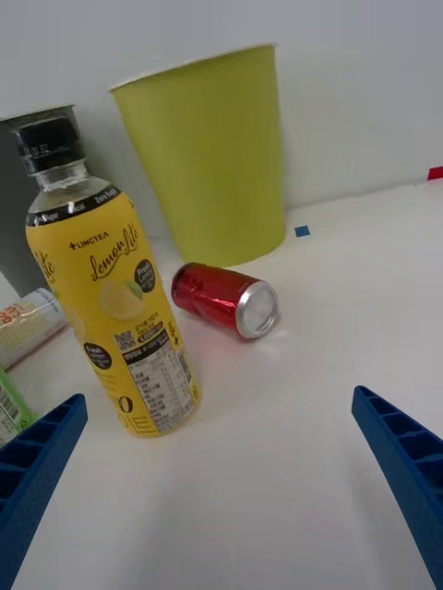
Estimate the depth separation of the surface at (70, 14) relative to the surface at (390, 333). (in metres) Digits only.
0.180

What's the depth to the surface at (330, 206)? (in metres) Digits only.
0.578

Depth of the surface at (21, 224) from the viewer? (in metres) Digits only.
0.443

How much farther from the camera is the surface at (429, 402) than the surface at (362, 537)? (in metres) Digits only.
0.056

Estimate how far from the lens the surface at (348, 339) is. (in metres) Digits only.
0.299

dist the surface at (429, 402) to the surface at (70, 14)? (in metres) Digits only.
0.604

